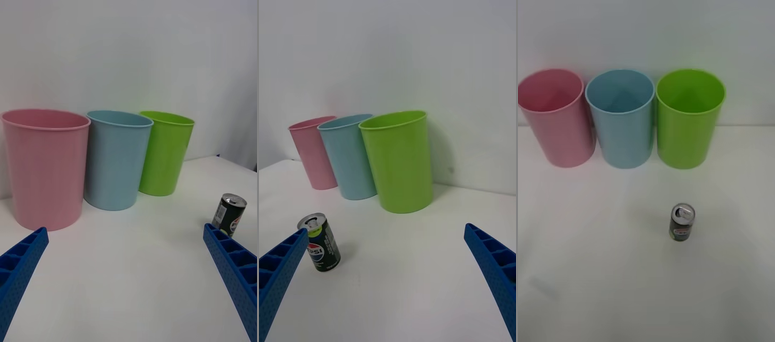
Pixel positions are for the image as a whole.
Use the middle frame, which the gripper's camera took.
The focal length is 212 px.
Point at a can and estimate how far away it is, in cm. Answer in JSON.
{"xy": [320, 243], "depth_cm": 37.4}
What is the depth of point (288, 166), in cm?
103.0
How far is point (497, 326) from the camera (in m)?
0.269
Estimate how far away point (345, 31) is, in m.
0.581
